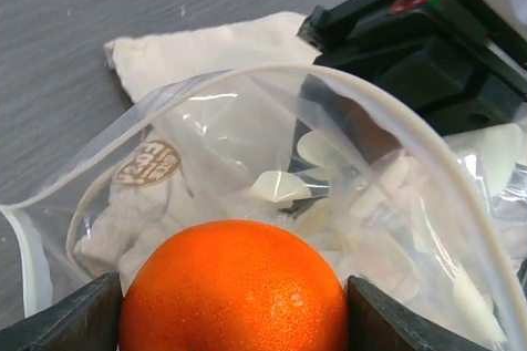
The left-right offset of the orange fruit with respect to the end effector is 0.2 centimetres to the right.
